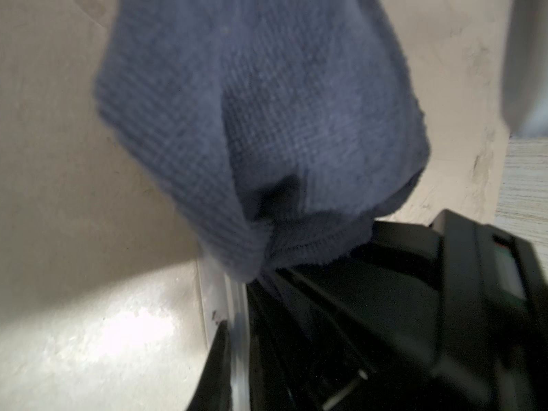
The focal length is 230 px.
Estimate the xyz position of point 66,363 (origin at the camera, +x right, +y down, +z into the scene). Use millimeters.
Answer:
(-84, 60, 83)

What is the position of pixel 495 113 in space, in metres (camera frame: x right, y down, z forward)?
(0.301, -0.120, 0.363)

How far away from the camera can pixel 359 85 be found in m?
0.06

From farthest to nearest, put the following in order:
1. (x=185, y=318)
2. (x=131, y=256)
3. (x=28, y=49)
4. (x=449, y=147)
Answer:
1. (x=449, y=147)
2. (x=185, y=318)
3. (x=131, y=256)
4. (x=28, y=49)

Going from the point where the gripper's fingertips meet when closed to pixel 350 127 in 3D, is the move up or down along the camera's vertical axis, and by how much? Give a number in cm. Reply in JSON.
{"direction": "up", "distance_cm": 6.6}

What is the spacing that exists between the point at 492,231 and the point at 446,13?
240 millimetres

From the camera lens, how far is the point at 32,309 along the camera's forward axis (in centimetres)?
7.3

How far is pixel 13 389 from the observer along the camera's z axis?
7.4cm

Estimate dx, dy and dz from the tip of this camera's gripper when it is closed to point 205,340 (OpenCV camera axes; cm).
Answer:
(-2.4, 2.0, 2.7)

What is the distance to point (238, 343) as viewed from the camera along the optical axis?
0.09 meters

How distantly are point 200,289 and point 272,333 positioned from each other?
4.2 centimetres

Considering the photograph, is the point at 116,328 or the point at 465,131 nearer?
the point at 116,328

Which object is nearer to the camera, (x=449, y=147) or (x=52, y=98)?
(x=52, y=98)

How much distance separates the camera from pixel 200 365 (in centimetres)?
12.2

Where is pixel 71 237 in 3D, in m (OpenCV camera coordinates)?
(-0.077, 0.011, 0.077)

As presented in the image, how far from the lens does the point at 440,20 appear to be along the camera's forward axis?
9.00 inches

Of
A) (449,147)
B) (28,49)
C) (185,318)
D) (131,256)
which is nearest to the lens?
(28,49)

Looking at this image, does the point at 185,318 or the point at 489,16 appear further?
the point at 489,16

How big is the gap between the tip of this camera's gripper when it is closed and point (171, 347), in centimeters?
4.5

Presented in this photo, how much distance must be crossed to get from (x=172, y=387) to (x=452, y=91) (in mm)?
346

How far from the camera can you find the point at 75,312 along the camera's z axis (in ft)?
0.27

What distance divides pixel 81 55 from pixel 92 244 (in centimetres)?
6.5

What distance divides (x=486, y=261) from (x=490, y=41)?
356 millimetres

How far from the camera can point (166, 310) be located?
0.10 metres

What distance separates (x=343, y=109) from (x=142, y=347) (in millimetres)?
123

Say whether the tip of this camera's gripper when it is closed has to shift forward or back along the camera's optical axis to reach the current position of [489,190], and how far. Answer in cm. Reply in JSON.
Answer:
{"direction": "forward", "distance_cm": 32.3}

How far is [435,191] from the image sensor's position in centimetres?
28.5
